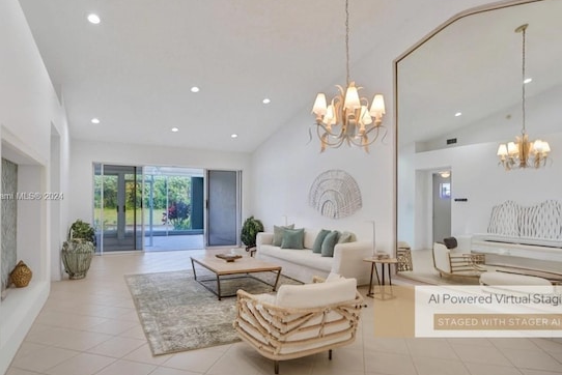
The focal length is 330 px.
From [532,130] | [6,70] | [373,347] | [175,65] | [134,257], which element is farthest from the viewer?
[134,257]

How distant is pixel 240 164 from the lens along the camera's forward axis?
972cm

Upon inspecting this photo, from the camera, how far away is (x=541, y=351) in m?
3.13

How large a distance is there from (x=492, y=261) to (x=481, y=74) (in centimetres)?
224

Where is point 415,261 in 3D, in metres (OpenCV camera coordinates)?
(1.90, 1.06, 4.83)

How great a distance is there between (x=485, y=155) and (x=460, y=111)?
703mm

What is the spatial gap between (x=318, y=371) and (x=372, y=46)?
4.79 metres

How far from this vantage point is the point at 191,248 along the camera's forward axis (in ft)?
30.1

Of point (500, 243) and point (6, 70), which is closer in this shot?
point (6, 70)

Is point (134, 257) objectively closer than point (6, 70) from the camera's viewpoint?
No

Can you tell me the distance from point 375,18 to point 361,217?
297cm

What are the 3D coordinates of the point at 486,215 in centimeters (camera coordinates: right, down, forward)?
(246, 35, 414)

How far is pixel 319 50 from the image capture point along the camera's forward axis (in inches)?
211

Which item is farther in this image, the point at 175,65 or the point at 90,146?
the point at 90,146

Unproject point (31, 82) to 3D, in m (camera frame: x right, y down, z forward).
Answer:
(-2.59, -1.09, 3.37)

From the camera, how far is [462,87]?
4478 mm

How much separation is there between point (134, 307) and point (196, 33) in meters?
3.76

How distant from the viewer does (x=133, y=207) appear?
8229mm

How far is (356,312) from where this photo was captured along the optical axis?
2781 millimetres

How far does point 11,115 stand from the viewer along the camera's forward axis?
267 centimetres

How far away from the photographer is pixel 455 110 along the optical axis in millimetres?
4573

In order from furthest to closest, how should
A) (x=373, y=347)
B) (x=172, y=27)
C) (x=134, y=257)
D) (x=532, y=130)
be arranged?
1. (x=134, y=257)
2. (x=172, y=27)
3. (x=532, y=130)
4. (x=373, y=347)

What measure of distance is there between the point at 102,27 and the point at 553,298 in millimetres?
6027
